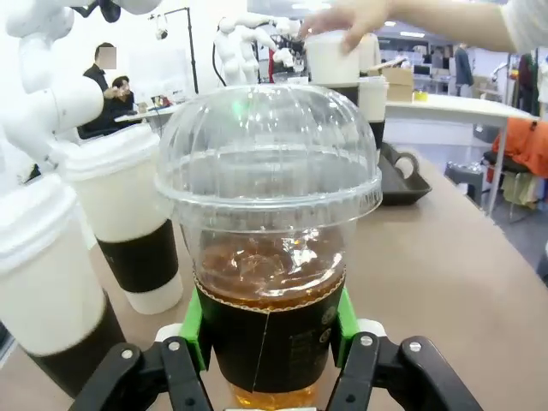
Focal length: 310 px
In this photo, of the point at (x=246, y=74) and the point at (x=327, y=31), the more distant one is the point at (x=246, y=74).
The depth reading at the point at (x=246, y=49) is two hundred thirty-two centimetres.
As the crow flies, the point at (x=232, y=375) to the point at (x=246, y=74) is two hundred fifty-five centimetres.
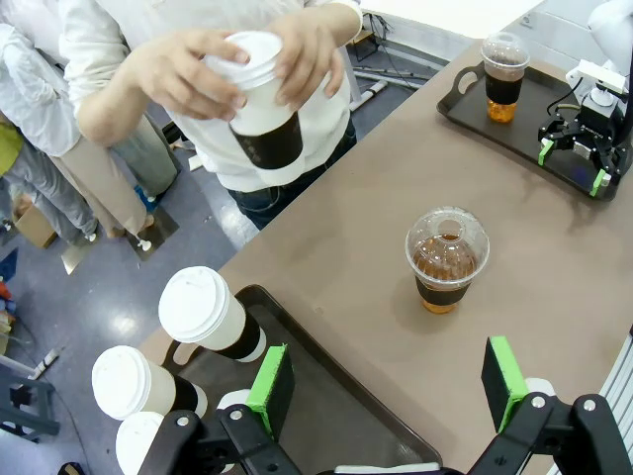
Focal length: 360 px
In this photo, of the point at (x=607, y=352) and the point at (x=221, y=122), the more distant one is the point at (x=221, y=122).
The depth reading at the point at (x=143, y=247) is one hundred eighty-seven centimetres.
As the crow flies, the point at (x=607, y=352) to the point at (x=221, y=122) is seventy-one centimetres.
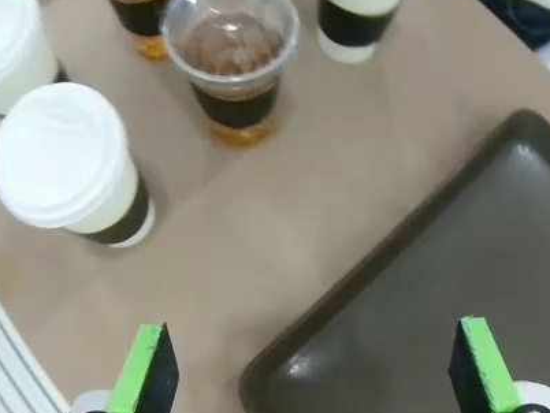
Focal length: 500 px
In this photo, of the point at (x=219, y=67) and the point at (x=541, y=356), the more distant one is the point at (x=541, y=356).
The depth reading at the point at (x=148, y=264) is forty-two centimetres.
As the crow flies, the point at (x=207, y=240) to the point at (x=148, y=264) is six centimetres.
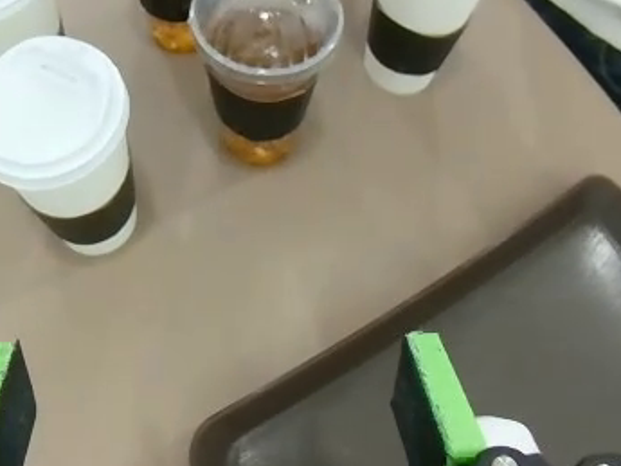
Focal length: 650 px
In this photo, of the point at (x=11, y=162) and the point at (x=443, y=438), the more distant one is the point at (x=11, y=162).
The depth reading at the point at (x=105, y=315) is forty-four centimetres.
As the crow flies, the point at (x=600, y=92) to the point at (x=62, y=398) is fifty-two centimetres.
